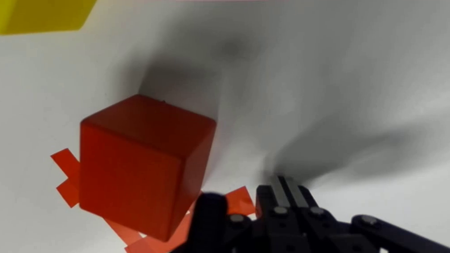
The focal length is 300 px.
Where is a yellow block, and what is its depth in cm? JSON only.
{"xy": [10, 16], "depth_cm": 12.0}
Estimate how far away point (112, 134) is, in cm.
12.8
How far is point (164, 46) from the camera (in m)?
0.158
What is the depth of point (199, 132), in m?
0.149
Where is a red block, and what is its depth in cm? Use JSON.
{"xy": [145, 143], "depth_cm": 12.7}
